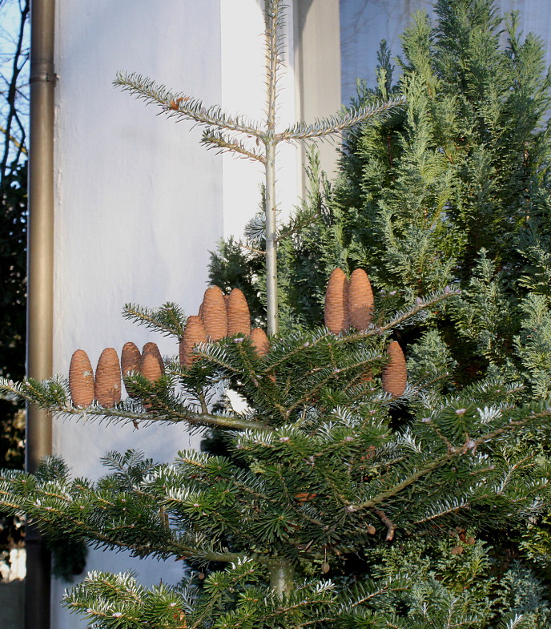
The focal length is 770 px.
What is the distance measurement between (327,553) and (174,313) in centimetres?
55

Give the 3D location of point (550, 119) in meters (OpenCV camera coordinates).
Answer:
(0.78, -0.55, 2.18)

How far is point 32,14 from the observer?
3986 mm

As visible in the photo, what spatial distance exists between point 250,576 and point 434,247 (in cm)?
113

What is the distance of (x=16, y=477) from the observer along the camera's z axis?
146 cm

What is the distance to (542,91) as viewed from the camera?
2.29 meters

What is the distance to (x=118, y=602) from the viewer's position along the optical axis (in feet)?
4.14

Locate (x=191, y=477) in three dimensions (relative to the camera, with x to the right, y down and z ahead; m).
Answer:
(-0.15, 0.29, 1.36)

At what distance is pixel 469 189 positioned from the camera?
7.10 ft

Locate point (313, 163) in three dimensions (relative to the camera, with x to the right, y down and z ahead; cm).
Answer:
(13, -51, 260)

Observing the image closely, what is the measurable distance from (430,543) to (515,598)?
315mm

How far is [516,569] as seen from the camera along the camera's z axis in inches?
74.7

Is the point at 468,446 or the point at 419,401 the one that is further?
the point at 419,401

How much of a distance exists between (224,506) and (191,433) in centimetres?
38

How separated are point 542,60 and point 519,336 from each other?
1.05 metres

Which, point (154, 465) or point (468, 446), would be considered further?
point (154, 465)

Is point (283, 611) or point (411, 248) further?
point (411, 248)

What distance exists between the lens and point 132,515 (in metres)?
1.39

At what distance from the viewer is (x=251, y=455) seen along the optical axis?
125cm

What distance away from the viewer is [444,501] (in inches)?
53.0

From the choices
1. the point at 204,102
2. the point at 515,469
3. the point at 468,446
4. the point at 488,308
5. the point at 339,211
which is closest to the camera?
the point at 468,446

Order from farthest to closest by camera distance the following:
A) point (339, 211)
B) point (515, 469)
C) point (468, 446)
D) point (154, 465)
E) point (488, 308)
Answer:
1. point (339, 211)
2. point (488, 308)
3. point (154, 465)
4. point (515, 469)
5. point (468, 446)

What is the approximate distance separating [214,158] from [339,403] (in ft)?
6.33
